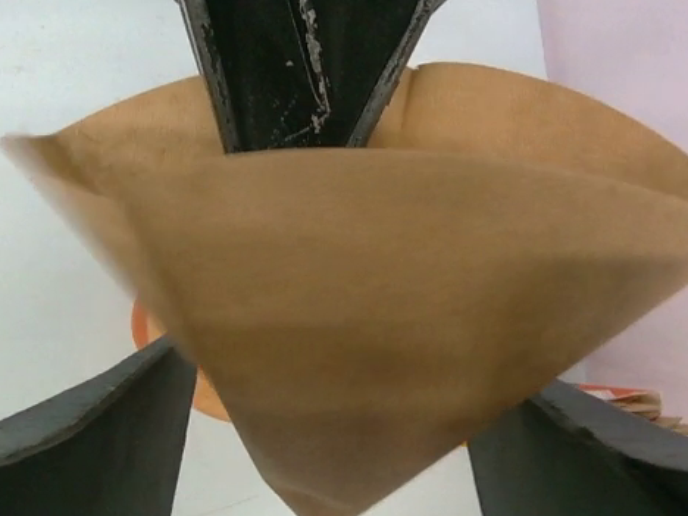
If I'm looking through this camera, how far away is pixel (347, 37)? I need it in inches.
Somewhere near 4.6 in.
Check if pixel (669, 124) is closer to camera than pixel (278, 75). Reply YES or NO.
NO.
Give me the range from the camera to pixel (381, 50). I need it in inches.
4.7 in.
